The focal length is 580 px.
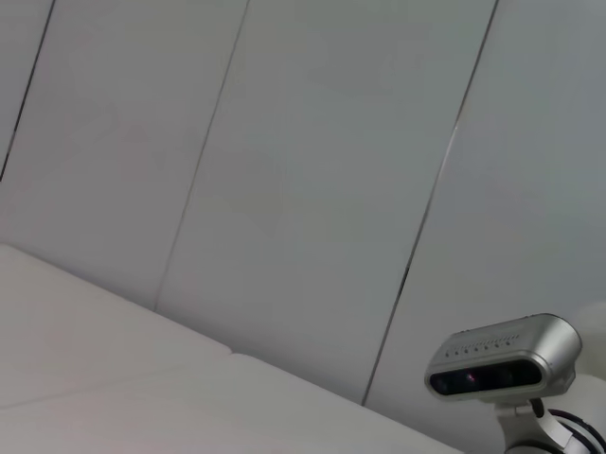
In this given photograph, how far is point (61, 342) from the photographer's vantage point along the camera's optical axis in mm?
691

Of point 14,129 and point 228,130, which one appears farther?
point 14,129

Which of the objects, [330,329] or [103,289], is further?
[103,289]

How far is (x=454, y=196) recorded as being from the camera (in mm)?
821

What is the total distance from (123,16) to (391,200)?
0.594m

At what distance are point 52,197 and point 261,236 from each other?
429mm

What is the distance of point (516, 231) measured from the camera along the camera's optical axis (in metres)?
0.788

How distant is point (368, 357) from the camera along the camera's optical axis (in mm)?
854

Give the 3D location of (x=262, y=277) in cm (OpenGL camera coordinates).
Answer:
(-5.5, -7.6, -92.5)

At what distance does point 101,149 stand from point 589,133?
78.7 cm

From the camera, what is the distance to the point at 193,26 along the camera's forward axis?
0.992m

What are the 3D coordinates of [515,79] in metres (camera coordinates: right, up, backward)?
(0.300, 0.208, -0.801)

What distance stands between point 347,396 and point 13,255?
2.100ft

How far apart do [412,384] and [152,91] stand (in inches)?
25.64

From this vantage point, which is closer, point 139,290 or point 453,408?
point 453,408

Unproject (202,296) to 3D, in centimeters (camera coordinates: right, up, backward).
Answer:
(-15.8, -11.0, -96.2)

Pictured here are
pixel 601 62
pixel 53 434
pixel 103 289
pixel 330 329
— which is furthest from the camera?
pixel 103 289

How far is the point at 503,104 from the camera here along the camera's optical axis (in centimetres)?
80.4

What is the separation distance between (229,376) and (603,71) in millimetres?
632

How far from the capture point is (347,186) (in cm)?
88.0

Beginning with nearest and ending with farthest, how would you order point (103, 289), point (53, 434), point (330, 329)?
point (53, 434)
point (330, 329)
point (103, 289)

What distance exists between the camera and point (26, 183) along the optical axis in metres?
1.099

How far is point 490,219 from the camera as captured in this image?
80.1 centimetres
